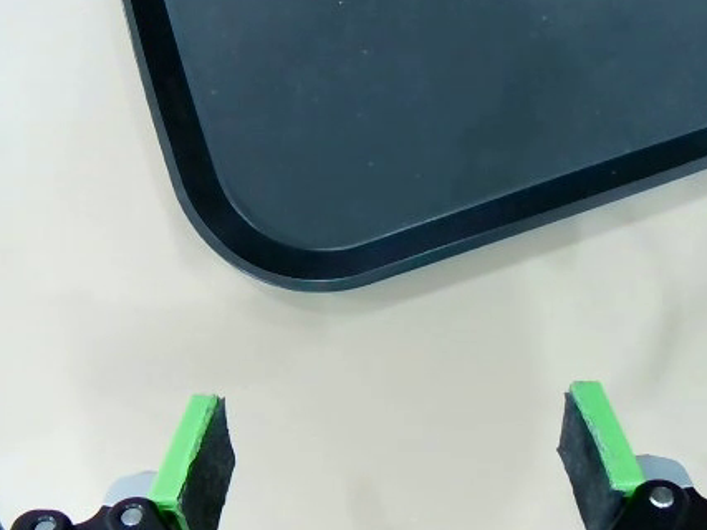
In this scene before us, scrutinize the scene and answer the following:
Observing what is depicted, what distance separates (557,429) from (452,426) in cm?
4.3

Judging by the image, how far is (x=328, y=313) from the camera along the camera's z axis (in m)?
0.235

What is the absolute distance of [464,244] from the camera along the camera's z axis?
0.211 metres

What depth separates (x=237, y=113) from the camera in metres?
0.227

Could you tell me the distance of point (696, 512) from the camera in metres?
0.091

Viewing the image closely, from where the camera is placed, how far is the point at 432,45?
0.214m

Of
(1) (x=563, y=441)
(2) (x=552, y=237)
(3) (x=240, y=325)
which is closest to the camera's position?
(1) (x=563, y=441)

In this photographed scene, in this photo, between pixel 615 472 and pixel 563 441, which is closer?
pixel 615 472

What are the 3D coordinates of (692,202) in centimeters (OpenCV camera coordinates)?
(13.4, -2.4, 21.0)

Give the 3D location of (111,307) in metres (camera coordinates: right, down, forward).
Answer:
(-0.105, 0.019, 0.247)

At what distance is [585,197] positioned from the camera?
0.203m

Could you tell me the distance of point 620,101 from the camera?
8.14 inches

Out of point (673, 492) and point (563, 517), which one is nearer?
point (673, 492)

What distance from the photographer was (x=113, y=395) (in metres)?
0.252

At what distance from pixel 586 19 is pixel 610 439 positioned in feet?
0.544

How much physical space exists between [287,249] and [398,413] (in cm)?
7.9

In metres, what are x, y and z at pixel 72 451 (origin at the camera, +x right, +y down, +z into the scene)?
(-0.137, 0.091, 0.260)

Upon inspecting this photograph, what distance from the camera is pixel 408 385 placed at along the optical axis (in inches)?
9.21

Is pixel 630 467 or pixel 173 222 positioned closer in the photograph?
pixel 630 467

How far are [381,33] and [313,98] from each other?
3.6 centimetres

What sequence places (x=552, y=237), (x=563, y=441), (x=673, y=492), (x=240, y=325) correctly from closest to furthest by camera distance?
(x=673, y=492) → (x=563, y=441) → (x=552, y=237) → (x=240, y=325)

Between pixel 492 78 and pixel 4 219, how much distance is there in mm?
226
